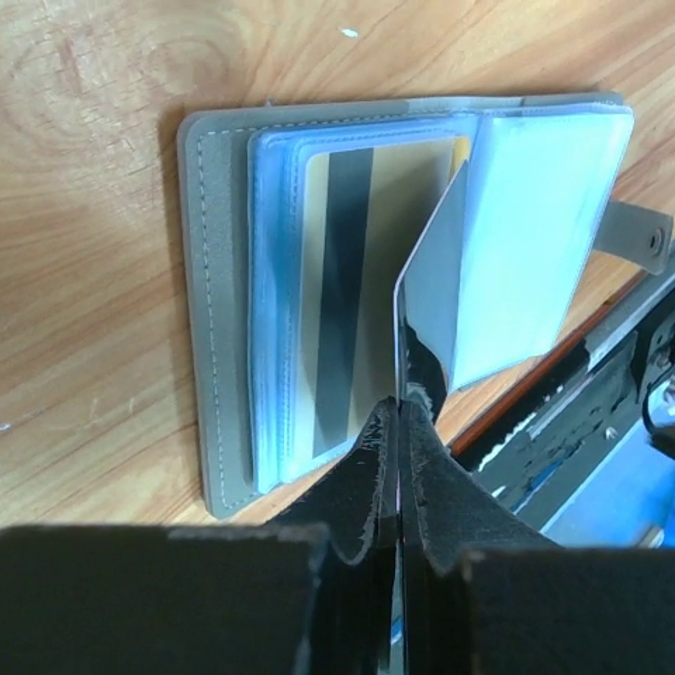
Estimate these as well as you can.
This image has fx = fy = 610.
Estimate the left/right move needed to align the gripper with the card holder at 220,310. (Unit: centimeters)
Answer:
left by 3.8 centimeters
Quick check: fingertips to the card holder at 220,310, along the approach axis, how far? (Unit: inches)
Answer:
about 0.3 inches
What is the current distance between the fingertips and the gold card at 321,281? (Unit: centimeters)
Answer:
about 3.7 centimeters
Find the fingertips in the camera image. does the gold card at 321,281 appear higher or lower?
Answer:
higher
